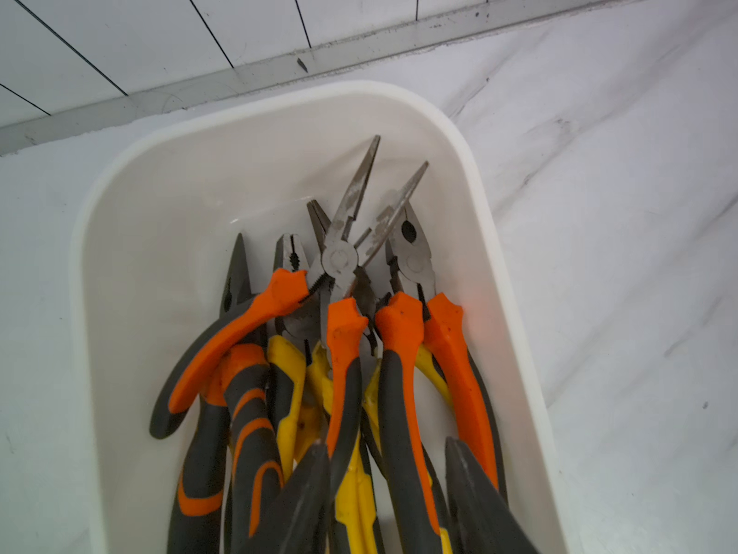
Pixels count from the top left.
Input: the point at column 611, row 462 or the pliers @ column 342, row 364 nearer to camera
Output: the pliers @ column 342, row 364
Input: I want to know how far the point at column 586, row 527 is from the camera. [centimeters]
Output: 15.7 centimeters
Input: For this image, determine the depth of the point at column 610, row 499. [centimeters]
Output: 15.8 centimeters
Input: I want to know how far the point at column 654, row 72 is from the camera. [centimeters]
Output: 18.1 centimeters
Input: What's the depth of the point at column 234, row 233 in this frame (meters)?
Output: 0.186 meters
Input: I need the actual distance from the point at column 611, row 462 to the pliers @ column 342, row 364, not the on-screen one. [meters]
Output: 0.155 meters
